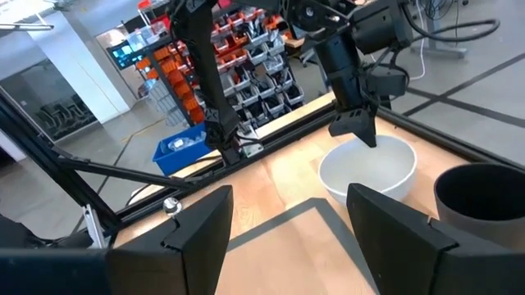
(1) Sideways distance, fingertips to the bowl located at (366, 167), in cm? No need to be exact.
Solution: 17 cm right
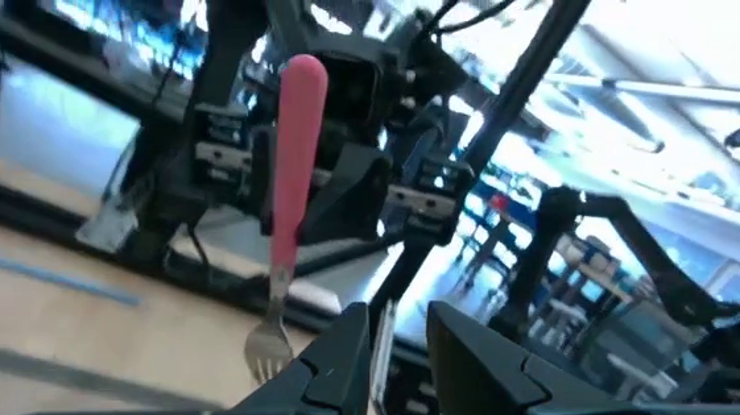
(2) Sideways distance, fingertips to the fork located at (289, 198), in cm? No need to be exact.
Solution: 4 cm left
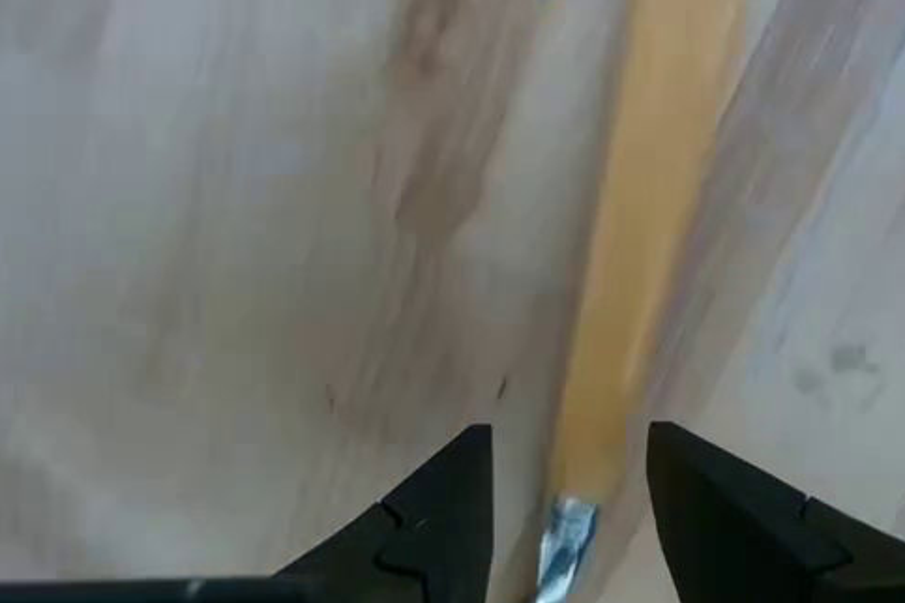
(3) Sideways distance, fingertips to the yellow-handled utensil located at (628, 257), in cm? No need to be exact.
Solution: 1 cm right
